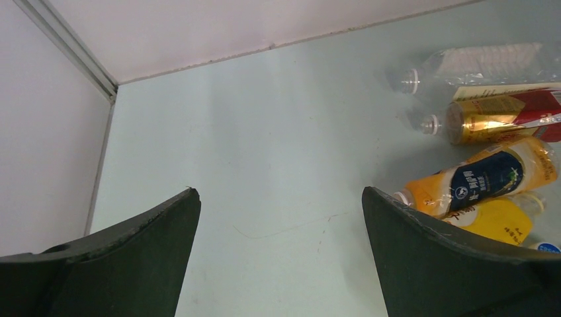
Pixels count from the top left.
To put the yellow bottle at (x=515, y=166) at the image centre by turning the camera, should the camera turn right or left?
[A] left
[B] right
B
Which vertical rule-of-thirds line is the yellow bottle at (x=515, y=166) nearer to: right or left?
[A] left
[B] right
B
